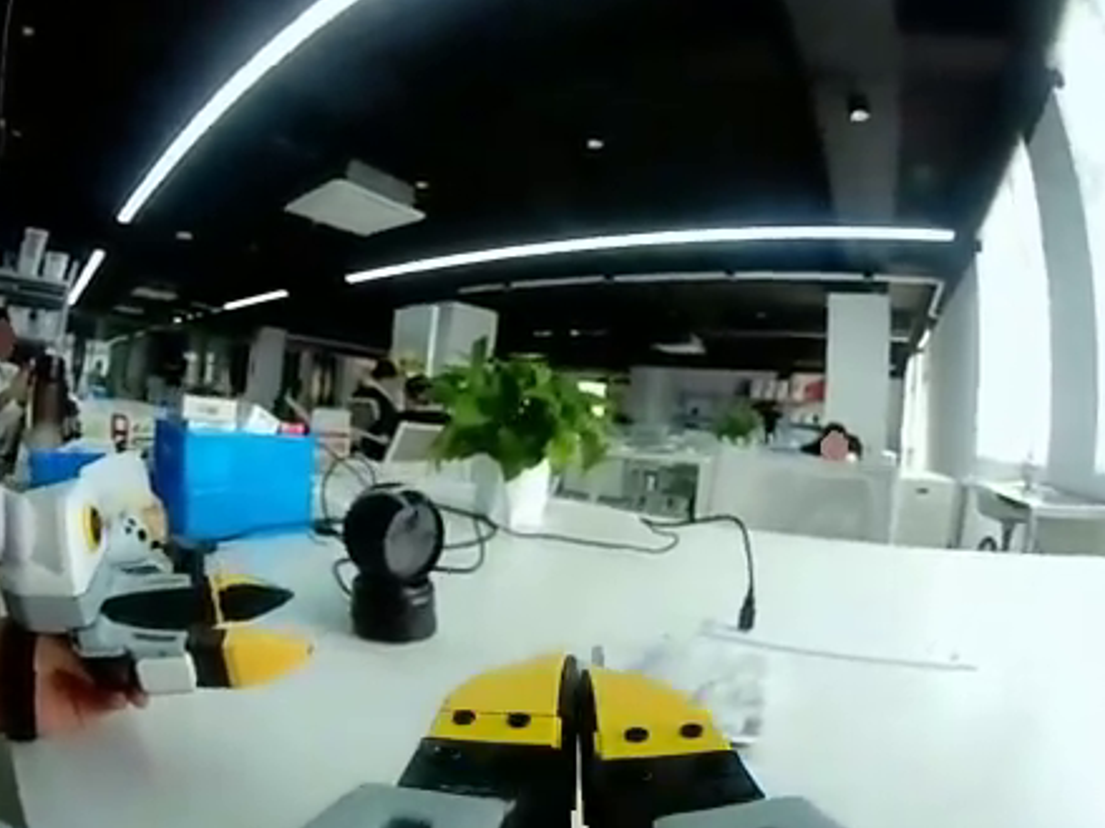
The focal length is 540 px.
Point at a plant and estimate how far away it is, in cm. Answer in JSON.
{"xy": [517, 414], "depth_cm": 91.1}
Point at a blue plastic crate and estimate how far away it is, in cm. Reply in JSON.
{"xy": [227, 486], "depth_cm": 56.8}
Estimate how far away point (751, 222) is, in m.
3.914
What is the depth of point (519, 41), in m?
2.253
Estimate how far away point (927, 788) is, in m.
0.218
